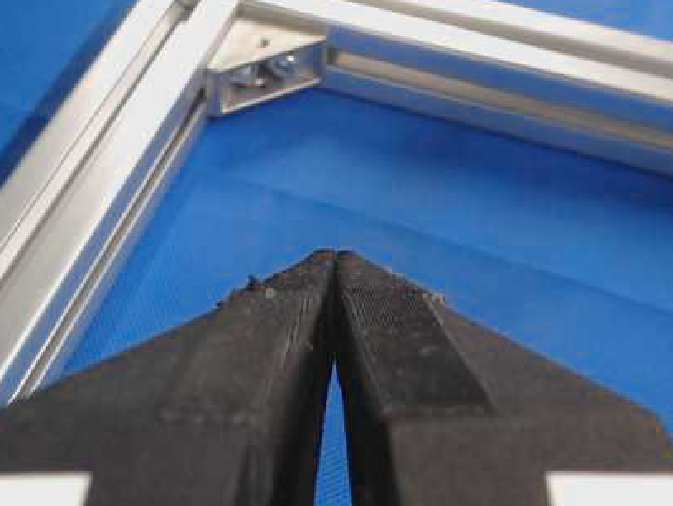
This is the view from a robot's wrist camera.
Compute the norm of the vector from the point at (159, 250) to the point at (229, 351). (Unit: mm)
About 201mm.

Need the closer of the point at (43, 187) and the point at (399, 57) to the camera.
It looks like the point at (43, 187) is nearer.

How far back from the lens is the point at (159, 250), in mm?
It's about 292mm away.

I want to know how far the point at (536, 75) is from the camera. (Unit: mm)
I'd estimate 312mm.

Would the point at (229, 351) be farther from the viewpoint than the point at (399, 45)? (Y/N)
N

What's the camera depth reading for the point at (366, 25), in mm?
Roughly 319mm.

